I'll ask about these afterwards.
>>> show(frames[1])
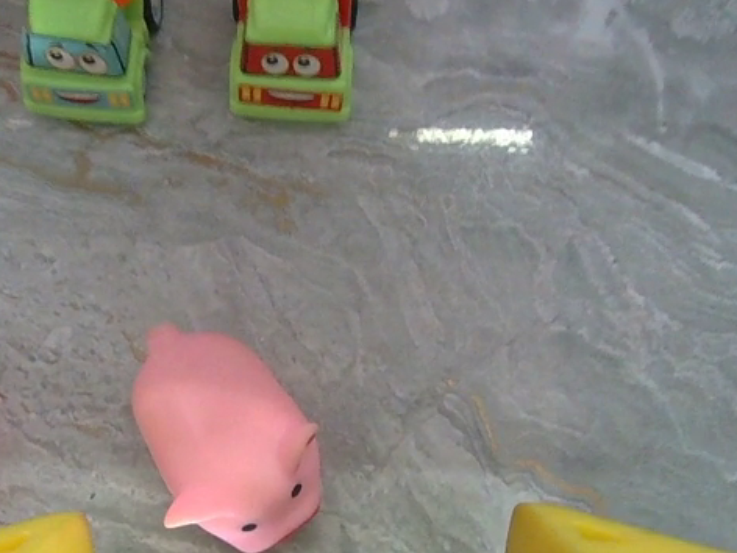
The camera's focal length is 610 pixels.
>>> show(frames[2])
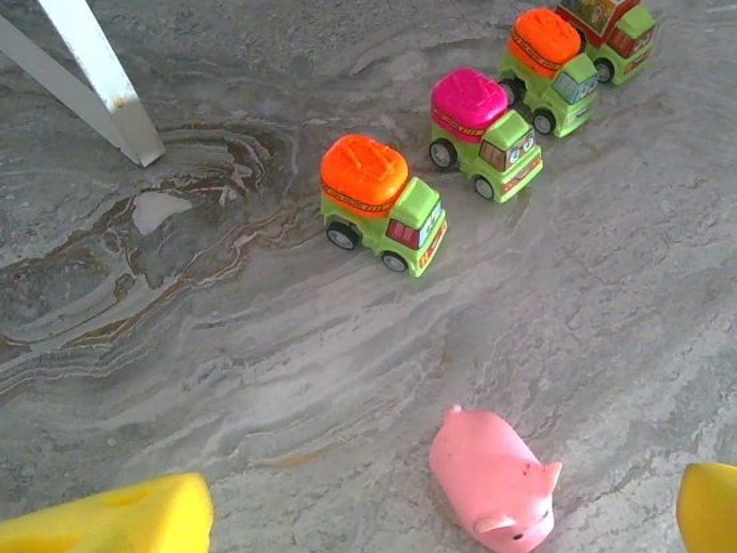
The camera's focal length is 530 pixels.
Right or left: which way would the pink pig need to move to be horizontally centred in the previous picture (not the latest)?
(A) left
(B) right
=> (B)
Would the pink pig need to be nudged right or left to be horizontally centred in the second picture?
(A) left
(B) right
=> (A)
